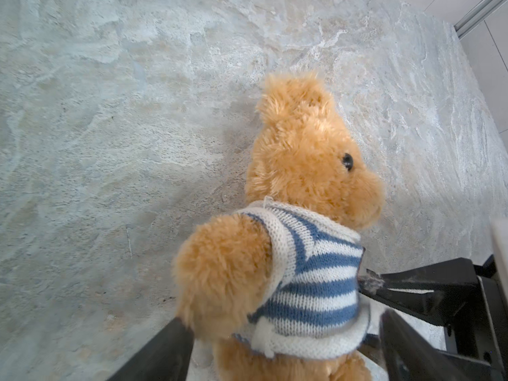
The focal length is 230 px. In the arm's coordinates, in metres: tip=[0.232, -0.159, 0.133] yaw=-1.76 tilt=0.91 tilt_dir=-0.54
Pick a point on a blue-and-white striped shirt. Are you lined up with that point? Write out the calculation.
Blue-and-white striped shirt: pixel (318, 281)
Going straight down, the gripper lands at: (257, 314)
Offset right in the picture: about 0.033 m
Offset up in the picture: about 0.015 m
Picture right, in the arm's axes = (cos(yaw), sin(yaw)) = (cos(-1.76), sin(-1.76)) = (-0.188, -0.982)
Picture up, in the arm's axes = (-sin(yaw), cos(yaw)) = (0.982, -0.188)
Move = offset right * picture right + offset up * picture up = 0.033 * (-0.188, -0.982) + 0.015 * (0.982, -0.188) = (0.009, -0.035) m
Goal = tip + move = (0.232, -0.159) + (0.009, -0.035) = (0.241, -0.194) m
Length of the move = sqrt(0.009^2 + (-0.035)^2) = 0.036 m
Lined up (within 0.02 m)? 0.036 >= 0.02, so no
